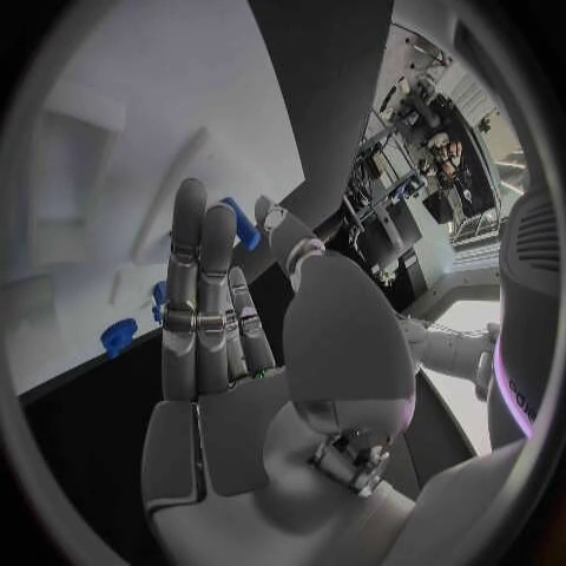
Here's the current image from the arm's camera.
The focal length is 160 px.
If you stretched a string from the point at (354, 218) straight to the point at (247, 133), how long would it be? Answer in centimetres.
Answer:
111.1 cm.
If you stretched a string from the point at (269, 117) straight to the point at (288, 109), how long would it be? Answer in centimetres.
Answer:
2.3 cm.
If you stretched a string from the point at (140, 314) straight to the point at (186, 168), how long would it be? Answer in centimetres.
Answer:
21.2 cm.
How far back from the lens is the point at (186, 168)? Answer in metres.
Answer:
0.083 m.
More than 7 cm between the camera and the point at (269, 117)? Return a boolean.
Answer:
True
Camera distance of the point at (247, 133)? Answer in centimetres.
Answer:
9.3 cm.
